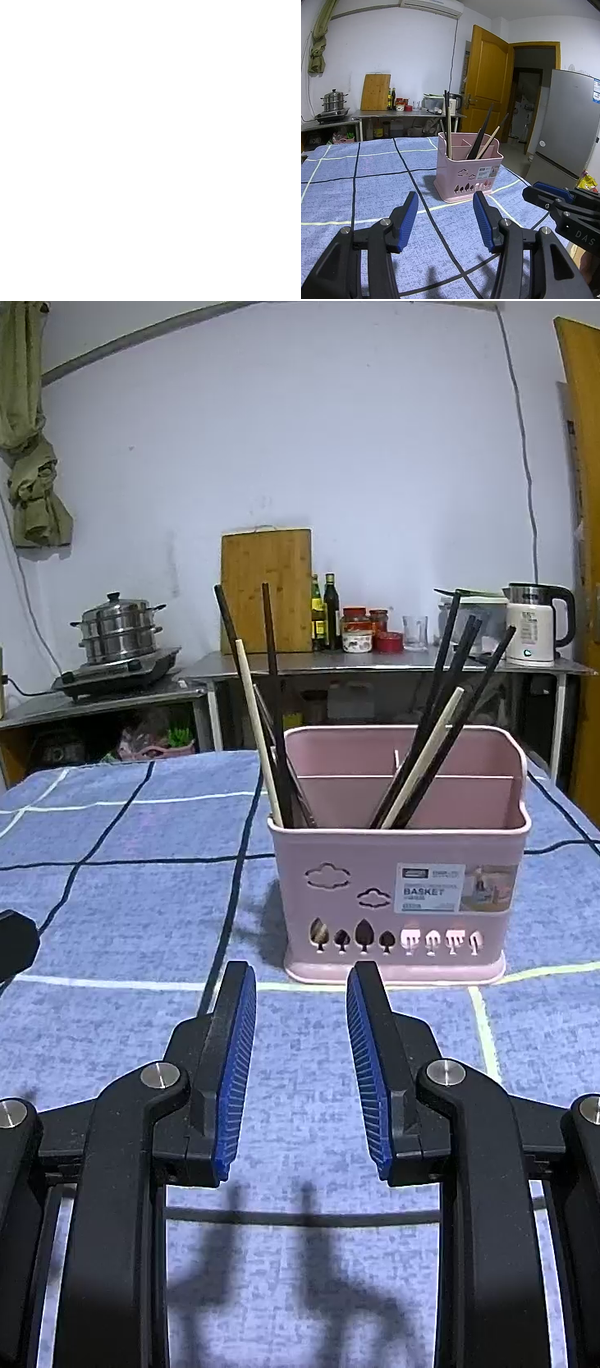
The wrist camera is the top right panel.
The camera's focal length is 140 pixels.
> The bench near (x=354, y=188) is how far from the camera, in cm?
That's 28.8 centimeters.
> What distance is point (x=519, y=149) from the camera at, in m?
3.225 meters or so.
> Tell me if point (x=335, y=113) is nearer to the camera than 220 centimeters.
Yes
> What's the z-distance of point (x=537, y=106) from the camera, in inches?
98.4 inches or so.
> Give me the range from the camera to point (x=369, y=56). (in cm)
The depth is 117.3 centimeters.
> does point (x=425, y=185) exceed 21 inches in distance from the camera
No
